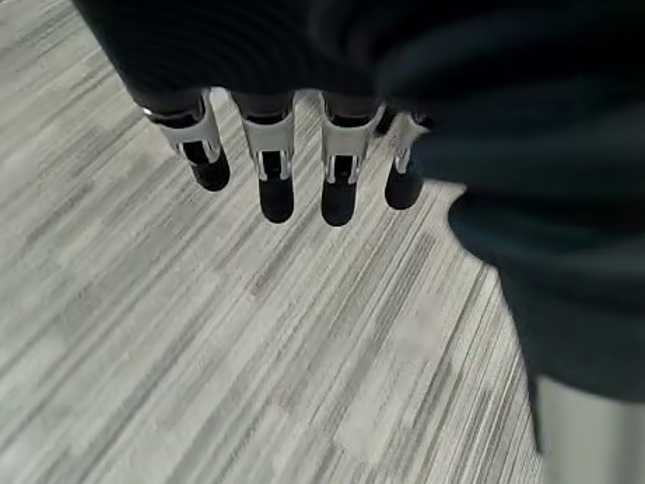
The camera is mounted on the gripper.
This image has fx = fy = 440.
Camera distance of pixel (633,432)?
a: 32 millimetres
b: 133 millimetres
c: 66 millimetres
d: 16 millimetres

c

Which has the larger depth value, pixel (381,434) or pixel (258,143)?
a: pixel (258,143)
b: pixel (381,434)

b

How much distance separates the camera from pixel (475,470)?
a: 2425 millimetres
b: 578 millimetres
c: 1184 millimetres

b

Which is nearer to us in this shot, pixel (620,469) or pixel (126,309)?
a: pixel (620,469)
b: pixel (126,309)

a

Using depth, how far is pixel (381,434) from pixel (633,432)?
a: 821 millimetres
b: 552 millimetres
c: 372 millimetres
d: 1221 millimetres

b

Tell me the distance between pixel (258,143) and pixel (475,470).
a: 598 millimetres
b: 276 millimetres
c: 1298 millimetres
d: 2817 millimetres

a

